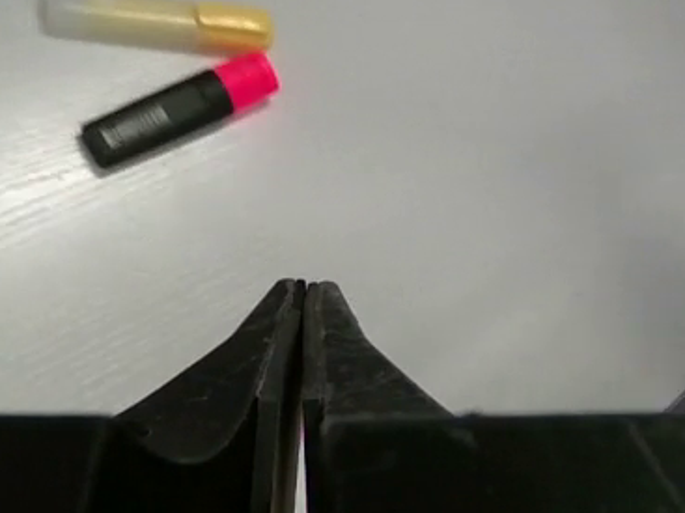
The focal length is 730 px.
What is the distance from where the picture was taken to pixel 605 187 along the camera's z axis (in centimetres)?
50.8

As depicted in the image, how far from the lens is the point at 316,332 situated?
4.35 inches

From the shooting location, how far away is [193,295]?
0.347m

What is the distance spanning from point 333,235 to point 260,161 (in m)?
0.055

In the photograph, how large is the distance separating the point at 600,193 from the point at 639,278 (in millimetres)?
64

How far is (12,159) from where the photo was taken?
0.321 m

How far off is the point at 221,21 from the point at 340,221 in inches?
4.83

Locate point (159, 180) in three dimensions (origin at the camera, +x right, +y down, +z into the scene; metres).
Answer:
(-0.089, -0.037, 0.352)

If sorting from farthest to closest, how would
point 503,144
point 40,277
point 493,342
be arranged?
point 503,144 > point 493,342 > point 40,277

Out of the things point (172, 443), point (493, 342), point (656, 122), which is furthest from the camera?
point (656, 122)

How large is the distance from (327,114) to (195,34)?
8.6cm

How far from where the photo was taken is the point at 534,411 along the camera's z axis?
42.7cm

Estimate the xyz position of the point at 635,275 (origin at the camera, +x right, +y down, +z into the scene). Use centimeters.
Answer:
(19.9, 1.2, 49.9)

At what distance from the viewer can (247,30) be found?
1.248 ft

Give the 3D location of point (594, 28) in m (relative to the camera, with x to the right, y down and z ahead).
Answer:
(0.193, -0.174, 0.550)

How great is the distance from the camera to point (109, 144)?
13.11 inches

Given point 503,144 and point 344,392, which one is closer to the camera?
point 344,392

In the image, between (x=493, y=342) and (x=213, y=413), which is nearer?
(x=213, y=413)

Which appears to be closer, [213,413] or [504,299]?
[213,413]

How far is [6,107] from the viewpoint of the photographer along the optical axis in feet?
1.066

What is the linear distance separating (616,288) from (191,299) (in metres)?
0.290

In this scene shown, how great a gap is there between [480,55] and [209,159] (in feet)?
0.702

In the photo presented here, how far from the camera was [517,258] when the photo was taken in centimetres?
45.2
